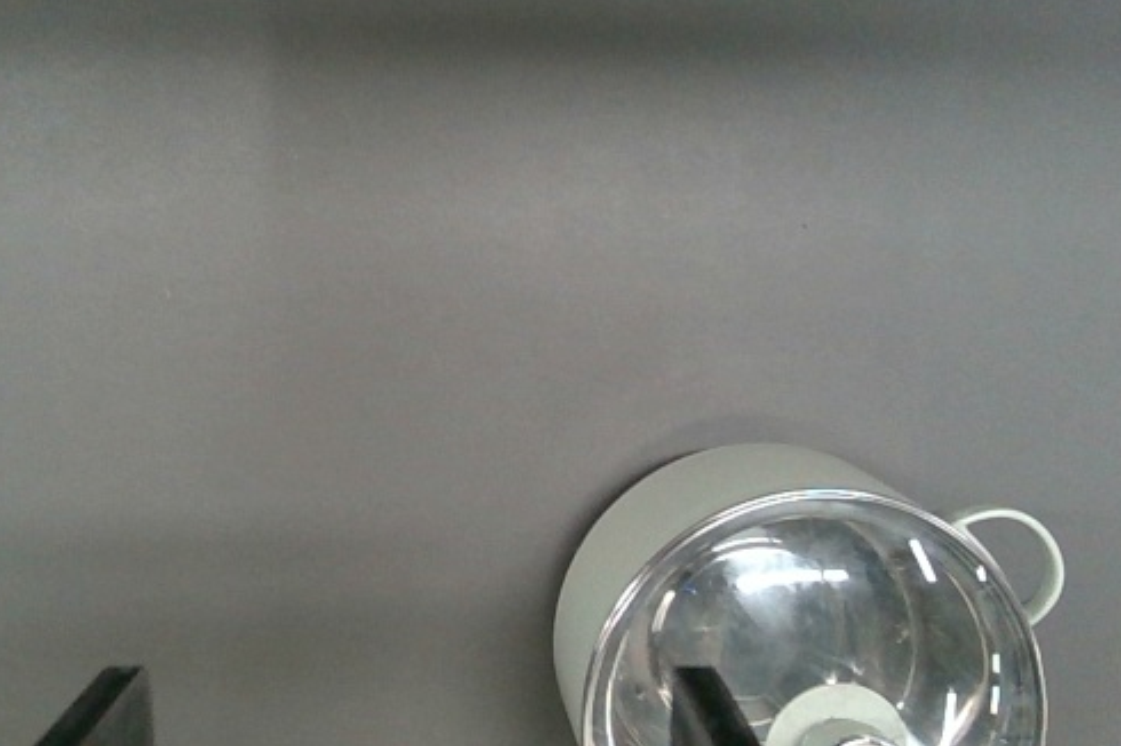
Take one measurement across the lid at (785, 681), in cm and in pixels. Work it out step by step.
True size ~ 24.3 cm
Endpoints: (586, 711), (1034, 645)
Size in the image = sqrt((1034 - 586)**2 + (711 - 645)**2) = 453 px
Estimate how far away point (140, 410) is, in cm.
57.1
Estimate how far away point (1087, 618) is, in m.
0.585
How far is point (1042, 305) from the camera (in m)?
0.564
